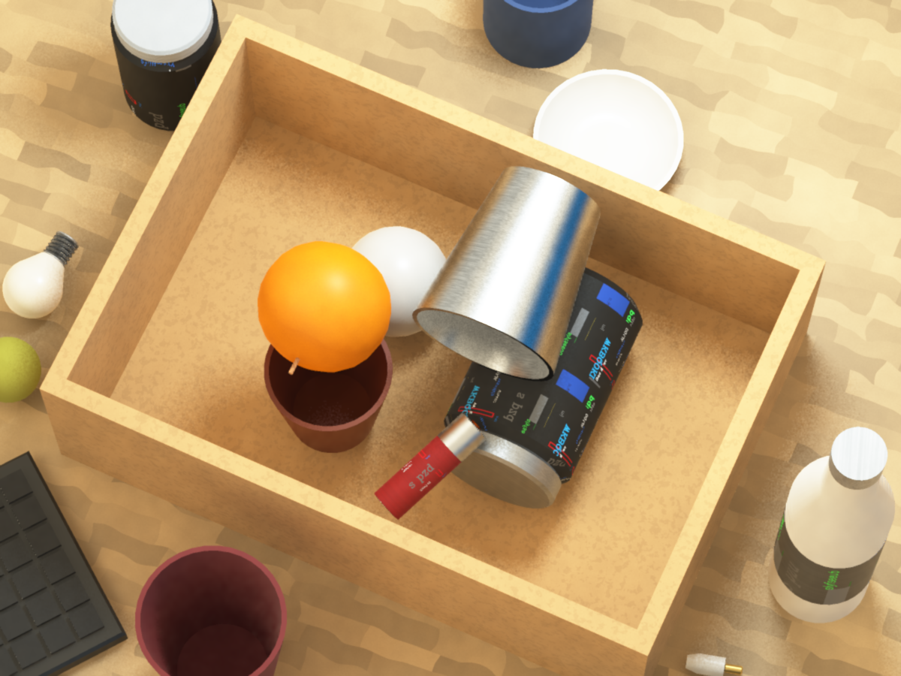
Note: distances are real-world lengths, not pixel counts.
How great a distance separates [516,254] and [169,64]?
0.862 feet

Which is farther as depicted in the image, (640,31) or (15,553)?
(640,31)

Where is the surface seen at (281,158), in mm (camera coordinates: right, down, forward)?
(-105, -111, 2221)

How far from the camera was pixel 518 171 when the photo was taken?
80.82 inches

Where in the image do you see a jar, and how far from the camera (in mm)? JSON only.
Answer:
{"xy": [163, 54], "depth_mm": 2124}

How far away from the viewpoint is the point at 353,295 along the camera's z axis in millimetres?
2033

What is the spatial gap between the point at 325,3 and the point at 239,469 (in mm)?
371

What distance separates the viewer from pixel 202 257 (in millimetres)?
2198

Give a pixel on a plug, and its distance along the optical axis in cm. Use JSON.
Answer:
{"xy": [711, 665], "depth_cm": 210.0}

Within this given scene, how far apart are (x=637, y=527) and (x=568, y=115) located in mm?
270

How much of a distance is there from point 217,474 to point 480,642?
197 mm

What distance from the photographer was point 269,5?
7.415 ft

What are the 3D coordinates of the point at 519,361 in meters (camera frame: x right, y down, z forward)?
(0.040, 0.014, 2.082)

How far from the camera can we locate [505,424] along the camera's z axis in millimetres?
2074

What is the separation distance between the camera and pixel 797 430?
7.094 ft

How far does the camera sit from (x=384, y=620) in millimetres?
2122

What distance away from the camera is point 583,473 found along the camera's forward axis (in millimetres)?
2150
